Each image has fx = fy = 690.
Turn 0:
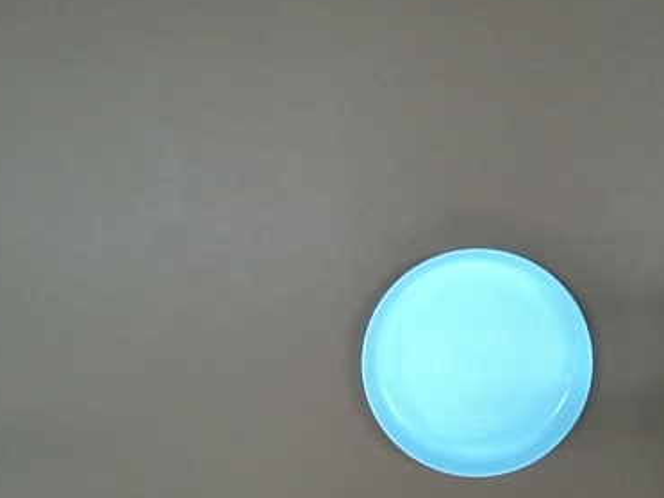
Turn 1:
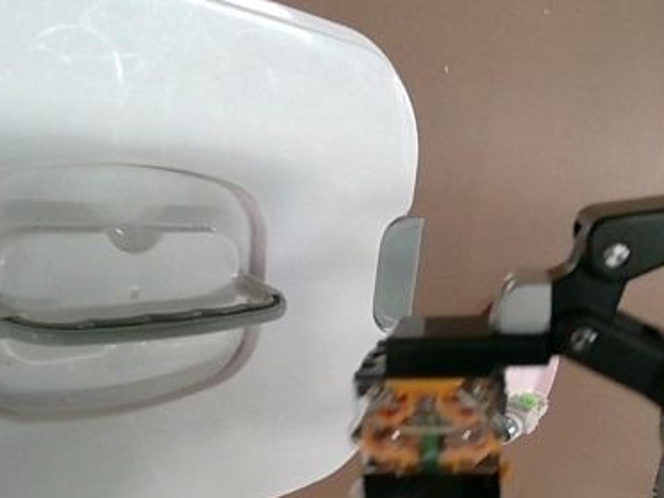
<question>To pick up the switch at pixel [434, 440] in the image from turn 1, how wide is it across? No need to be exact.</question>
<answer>22 mm</answer>
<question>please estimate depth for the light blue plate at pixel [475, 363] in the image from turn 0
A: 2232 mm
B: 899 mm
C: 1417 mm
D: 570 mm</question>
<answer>D</answer>
